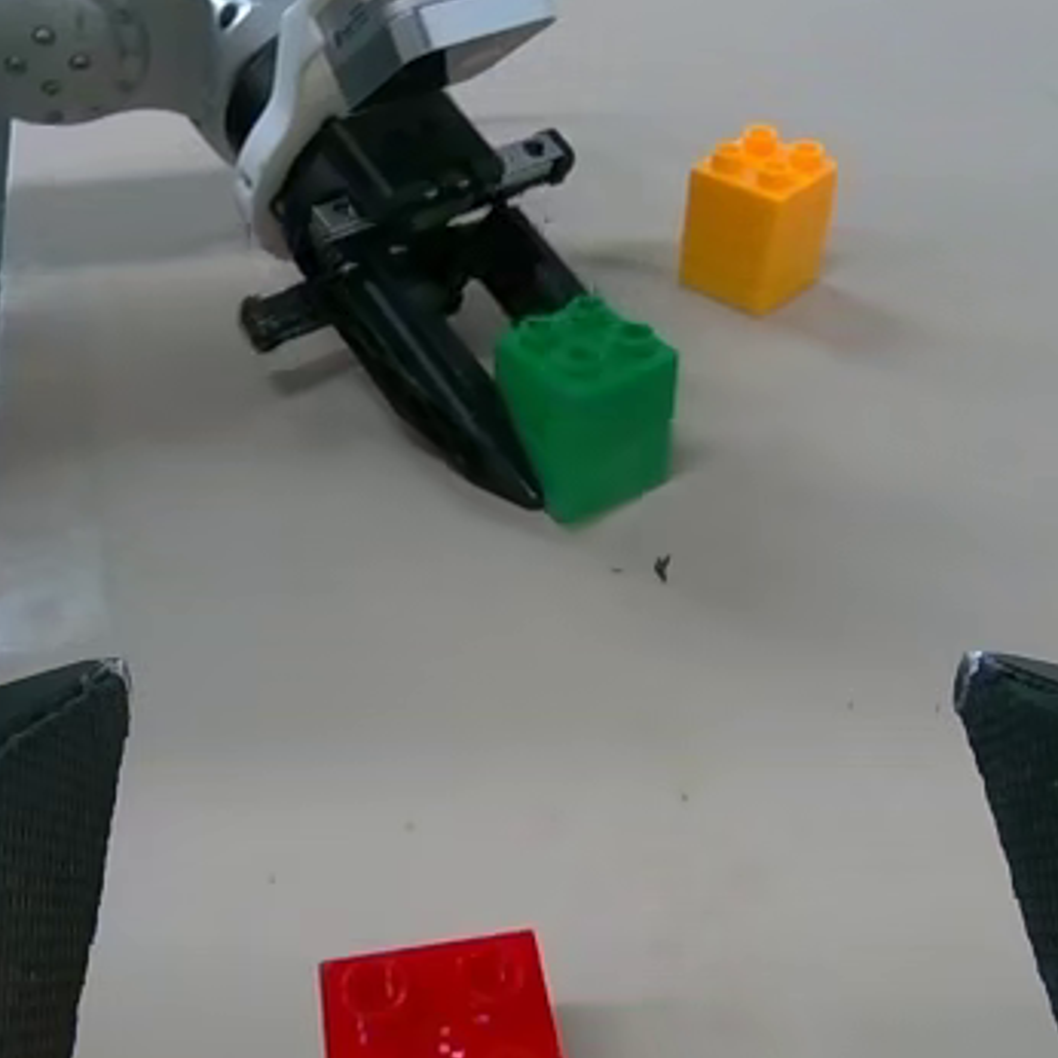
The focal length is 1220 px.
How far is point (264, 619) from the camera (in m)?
0.262
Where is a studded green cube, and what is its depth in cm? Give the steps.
Pixel: (585, 374)
Edges: (565, 311), (636, 493)
Apparent size = sqrt((636 - 565)**2 + (493 - 311)**2) = 195 px
True size ~ 4.6 cm
Distance from the camera = focal length * true size / apparent size = 1220 * 4.6 / 195 = 28.8 cm
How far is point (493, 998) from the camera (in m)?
0.158
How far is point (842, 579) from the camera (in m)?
0.267
